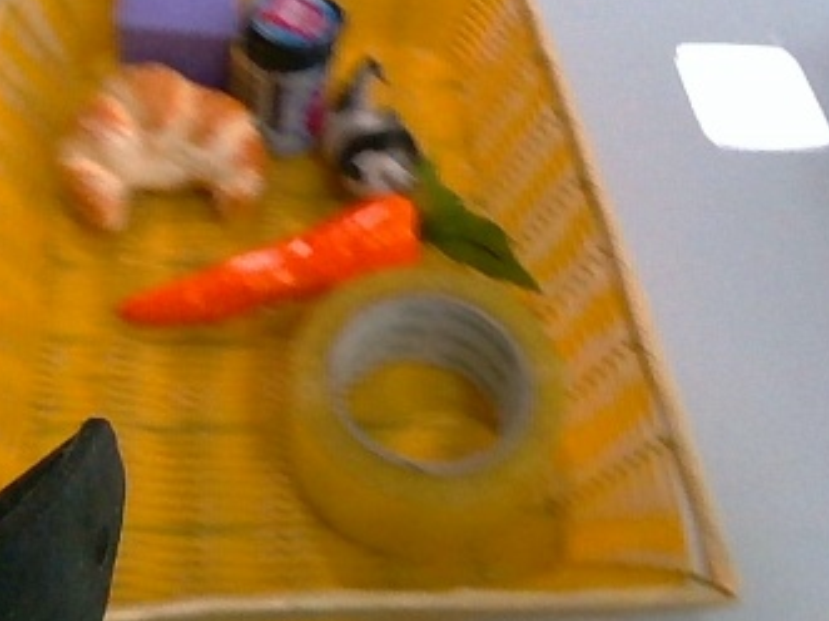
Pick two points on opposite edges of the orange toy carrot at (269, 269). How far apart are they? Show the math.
Real span ≈ 13.7 cm
Endpoints: (123, 317), (418, 221)
Apparent span = sqrt((418 - 123)^2 + (317 - 221)^2) = 310 px
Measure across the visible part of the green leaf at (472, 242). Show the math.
Real span ≈ 6.8 cm
Endpoints: (415, 191), (522, 286)
Apparent span = sqrt((522 - 415)^2 + (286 - 191)^2) = 143 px
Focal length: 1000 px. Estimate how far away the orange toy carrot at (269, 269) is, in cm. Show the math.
Distance = focal length * real span / apparent span = 1000 * 13.7 / 310 = 44.2 cm
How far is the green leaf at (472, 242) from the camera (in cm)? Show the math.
Distance = focal length * real span / apparent span = 1000 * 6.8 / 143 = 47.6 cm
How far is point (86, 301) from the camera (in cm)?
44.7
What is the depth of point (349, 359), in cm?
41.5
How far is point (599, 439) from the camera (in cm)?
41.0
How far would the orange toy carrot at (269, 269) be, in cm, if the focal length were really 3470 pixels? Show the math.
Distance = focal length * real span / apparent span = 3470 * 13.7 / 310 = 153.4 cm
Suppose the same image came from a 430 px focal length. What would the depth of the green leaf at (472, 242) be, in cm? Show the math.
Distance = focal length * real span / apparent span = 430 * 6.8 / 143 = 20.4 cm
